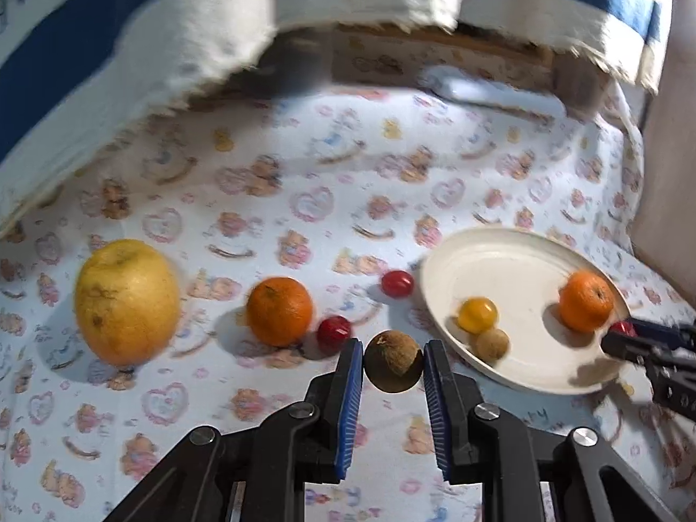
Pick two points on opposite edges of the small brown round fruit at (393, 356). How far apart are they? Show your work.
Actual span ≈ 2.4 cm
Opposite edges: (393, 330), (393, 393)
Span in pixels = 393 - 330 = 63 px
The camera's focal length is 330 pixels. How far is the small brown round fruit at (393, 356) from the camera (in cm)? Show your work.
Depth = focal length × actual span / span in pixels = 330 × 2.4 / 63 = 12.6 cm
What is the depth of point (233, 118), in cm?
20.2
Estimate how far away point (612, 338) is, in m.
0.185
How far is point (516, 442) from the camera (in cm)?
6.3
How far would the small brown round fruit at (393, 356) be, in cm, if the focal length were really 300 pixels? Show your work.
Depth = focal length × actual span / span in pixels = 300 × 2.4 / 63 = 11.4 cm
